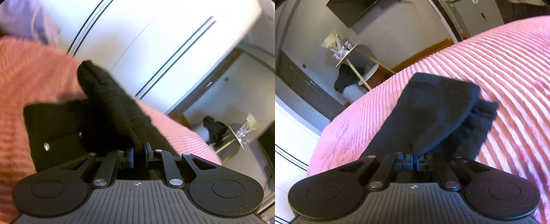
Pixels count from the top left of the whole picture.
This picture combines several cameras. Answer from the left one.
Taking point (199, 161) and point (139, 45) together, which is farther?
point (139, 45)

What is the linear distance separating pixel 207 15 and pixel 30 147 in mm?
1483

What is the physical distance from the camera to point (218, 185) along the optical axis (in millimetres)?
52

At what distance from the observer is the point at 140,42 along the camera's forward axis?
0.974 m

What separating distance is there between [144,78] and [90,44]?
1.972ft

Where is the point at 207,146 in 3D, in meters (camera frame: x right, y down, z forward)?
(0.446, 0.189, 0.745)

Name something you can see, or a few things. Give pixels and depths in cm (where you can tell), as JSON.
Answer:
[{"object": "pink ribbed blanket", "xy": [34, 72], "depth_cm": 20.4}, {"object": "lilac cloth", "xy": [25, 22]}]

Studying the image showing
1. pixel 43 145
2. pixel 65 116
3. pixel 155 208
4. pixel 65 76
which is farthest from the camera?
pixel 65 76

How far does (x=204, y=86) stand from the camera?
2422 mm

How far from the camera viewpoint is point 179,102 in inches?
59.13

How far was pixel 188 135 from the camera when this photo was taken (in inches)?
24.49

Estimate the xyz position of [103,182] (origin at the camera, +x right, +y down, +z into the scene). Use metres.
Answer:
(-0.019, 0.035, 0.061)

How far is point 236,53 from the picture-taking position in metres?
1.965

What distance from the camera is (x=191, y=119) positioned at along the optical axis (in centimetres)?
241.7

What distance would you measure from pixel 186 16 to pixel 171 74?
0.621m

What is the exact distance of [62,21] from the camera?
0.663 meters

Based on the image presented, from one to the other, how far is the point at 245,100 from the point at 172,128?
2045 millimetres

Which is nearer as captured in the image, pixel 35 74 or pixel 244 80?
pixel 35 74
